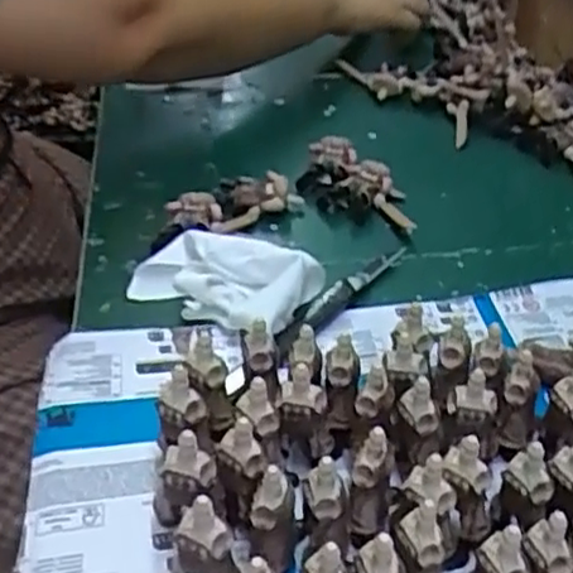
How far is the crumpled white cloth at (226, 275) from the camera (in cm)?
49.6
